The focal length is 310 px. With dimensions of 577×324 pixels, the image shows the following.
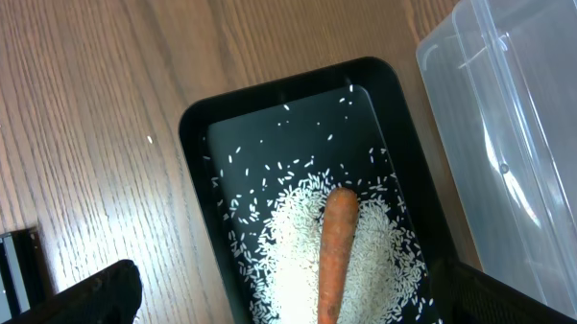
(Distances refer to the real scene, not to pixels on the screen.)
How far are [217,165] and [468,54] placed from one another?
221 millimetres

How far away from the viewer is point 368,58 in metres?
0.26

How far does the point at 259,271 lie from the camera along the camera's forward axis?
26.9 centimetres

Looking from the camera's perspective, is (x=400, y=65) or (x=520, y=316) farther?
(x=400, y=65)

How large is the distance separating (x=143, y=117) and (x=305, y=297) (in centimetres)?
21.3

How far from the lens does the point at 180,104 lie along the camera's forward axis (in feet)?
0.91

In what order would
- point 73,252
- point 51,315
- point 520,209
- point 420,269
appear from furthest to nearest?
1. point 420,269
2. point 73,252
3. point 520,209
4. point 51,315

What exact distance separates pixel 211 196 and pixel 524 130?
9.32 inches

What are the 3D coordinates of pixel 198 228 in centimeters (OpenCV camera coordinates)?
(-7.8, 5.8, 26.8)

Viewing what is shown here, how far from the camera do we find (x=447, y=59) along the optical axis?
0.873 ft

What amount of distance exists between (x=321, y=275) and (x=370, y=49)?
218mm

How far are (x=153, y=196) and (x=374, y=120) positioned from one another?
213 mm

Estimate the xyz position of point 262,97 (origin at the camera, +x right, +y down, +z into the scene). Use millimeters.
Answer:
(-23, -56, 271)

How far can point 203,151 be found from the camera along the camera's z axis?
273 mm

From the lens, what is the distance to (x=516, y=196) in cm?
23.0

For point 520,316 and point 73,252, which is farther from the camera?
point 73,252

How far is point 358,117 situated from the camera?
0.30 meters

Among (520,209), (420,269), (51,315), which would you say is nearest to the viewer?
(51,315)

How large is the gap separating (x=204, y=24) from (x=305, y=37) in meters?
0.10

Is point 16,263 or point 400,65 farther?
point 400,65

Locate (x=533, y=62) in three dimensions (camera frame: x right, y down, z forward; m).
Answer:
(0.241, -0.098, 0.309)

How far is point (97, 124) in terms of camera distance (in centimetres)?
26.6

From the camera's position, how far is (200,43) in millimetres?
285
